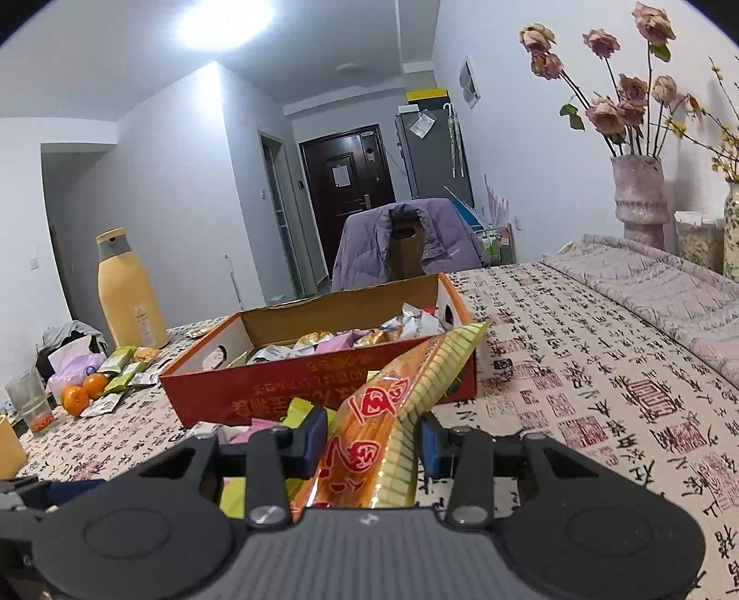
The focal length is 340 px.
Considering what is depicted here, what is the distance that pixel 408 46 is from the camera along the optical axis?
2480 mm

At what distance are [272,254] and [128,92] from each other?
2280mm

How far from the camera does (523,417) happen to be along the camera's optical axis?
254mm

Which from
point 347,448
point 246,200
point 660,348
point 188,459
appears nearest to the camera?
point 188,459

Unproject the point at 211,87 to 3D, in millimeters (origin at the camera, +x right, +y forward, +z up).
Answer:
(-1396, 2208, 2169)

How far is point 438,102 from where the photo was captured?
102.65 inches

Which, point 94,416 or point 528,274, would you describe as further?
point 528,274

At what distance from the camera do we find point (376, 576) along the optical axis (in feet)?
0.139

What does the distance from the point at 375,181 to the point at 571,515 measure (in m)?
4.853

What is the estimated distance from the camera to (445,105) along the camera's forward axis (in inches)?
100.87

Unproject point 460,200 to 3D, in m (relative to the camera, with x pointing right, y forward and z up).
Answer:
(0.803, 2.846, 1.196)

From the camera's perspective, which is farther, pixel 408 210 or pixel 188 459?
pixel 408 210

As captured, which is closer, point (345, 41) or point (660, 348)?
point (660, 348)

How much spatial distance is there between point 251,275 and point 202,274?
1.630 feet

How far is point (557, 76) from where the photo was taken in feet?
1.508

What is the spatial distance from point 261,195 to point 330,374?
3.283 meters

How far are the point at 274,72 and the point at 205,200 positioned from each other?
1705 mm

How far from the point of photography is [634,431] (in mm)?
193

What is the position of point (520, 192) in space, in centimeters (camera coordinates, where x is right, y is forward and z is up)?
(80.3, 160.4, 75.7)

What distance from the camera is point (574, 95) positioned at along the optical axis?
702mm

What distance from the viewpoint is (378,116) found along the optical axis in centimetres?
400.8

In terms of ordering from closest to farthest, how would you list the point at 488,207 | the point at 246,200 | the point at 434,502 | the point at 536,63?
the point at 434,502
the point at 536,63
the point at 488,207
the point at 246,200

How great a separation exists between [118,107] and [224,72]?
1138 millimetres
